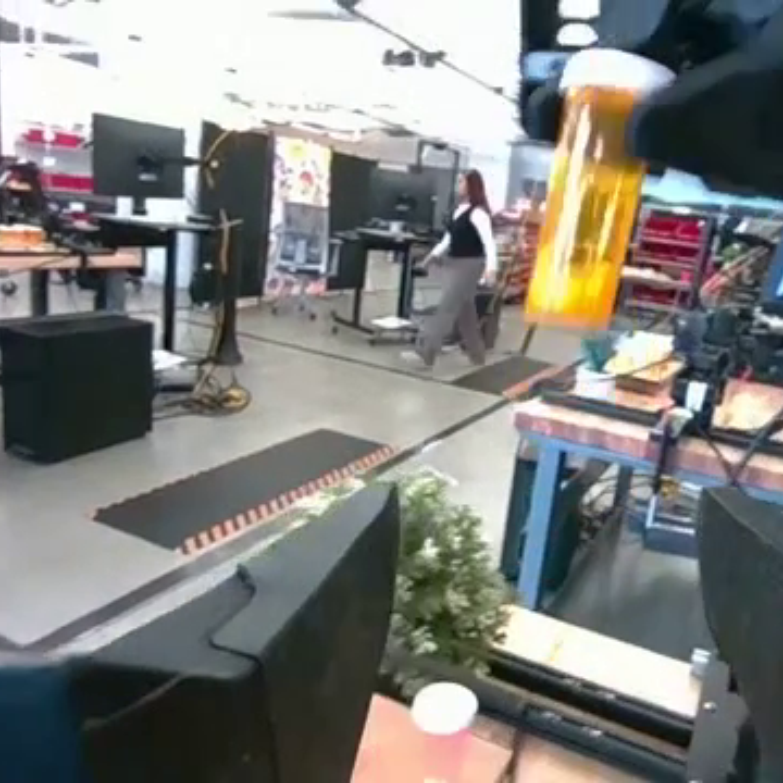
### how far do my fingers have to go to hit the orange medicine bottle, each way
0.8 centimeters right, 5.7 centimeters up, 6.0 centimeters forward.

